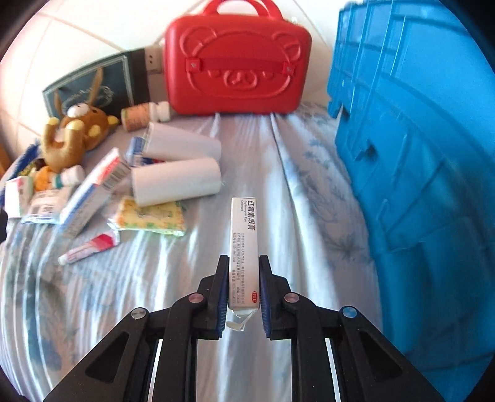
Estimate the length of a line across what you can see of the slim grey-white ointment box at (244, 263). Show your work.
True size ≈ 1.6 cm
Edges: (229, 263), (258, 264)
Size in the image = √((258 − 229)² + (264 − 263)²) = 29 px
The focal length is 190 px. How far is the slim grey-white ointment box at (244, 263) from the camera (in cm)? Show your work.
Depth = focal length × true size ÷ size in the image = 190 × 1.6 ÷ 29 = 10.5 cm
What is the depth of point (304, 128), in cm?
36.8
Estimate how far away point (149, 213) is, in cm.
18.8
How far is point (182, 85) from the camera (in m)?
0.29
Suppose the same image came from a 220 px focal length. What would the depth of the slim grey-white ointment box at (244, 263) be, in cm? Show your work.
Depth = focal length × true size ÷ size in the image = 220 × 1.6 ÷ 29 = 12.1 cm
